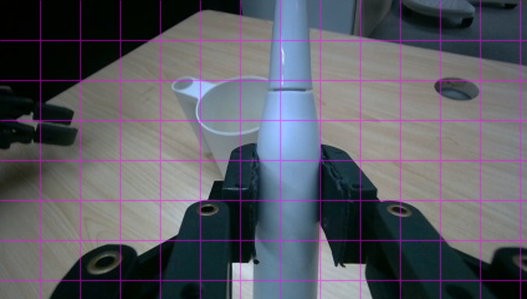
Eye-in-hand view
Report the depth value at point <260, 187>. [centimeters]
approximately 9.2cm
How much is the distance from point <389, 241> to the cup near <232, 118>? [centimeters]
approximately 21.8cm
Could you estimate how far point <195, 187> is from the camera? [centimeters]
approximately 29.5cm
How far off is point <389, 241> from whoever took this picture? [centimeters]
approximately 6.1cm
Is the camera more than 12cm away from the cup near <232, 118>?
yep
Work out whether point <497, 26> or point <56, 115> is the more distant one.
point <497, 26>
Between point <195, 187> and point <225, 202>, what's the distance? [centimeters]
approximately 23.3cm
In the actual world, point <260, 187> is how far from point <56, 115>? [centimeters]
approximately 37.1cm
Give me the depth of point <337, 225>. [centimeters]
approximately 7.9cm
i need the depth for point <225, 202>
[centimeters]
approximately 7.3cm
